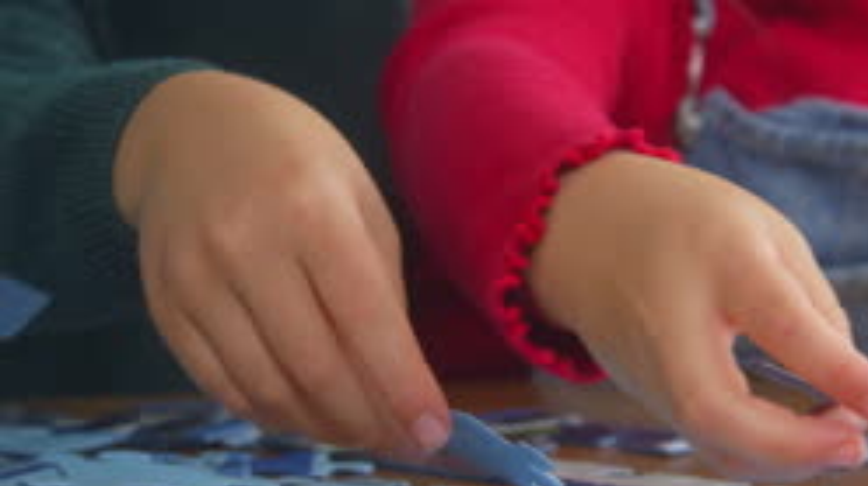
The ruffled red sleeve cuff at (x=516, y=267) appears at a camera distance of 66.5cm.
